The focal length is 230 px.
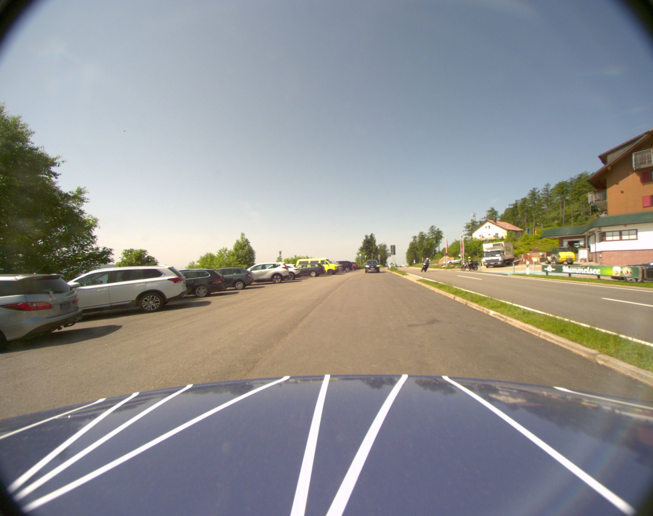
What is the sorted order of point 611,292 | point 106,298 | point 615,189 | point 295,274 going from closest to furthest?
point 106,298, point 611,292, point 295,274, point 615,189

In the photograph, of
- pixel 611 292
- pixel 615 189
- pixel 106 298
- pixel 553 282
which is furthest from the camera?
pixel 615 189

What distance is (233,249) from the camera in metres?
24.7

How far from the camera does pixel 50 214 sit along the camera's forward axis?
10.7 meters

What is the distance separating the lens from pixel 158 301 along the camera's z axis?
8.16m

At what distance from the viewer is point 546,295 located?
9.26 metres

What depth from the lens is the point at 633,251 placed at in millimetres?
26552

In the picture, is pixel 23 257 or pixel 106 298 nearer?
pixel 106 298

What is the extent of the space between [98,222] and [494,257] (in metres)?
43.7

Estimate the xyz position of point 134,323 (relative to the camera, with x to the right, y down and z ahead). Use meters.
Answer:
(-5.92, 1.94, 7.03)

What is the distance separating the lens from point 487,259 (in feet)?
112

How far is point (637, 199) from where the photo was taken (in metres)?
27.0

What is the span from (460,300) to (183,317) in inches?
370

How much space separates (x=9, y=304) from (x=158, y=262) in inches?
830

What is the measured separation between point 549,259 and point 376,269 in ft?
85.5

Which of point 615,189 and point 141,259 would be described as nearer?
point 141,259

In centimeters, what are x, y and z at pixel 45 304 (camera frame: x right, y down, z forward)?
(-621, 98, 505)

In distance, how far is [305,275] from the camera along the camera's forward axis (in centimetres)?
2355

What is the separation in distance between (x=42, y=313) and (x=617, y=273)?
72.6ft

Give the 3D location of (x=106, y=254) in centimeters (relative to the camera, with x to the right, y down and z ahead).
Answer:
(-1459, -38, 1514)

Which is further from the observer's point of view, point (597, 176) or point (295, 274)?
point (597, 176)

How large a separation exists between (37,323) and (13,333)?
0.35 metres

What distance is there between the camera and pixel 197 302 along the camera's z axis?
10.9 metres
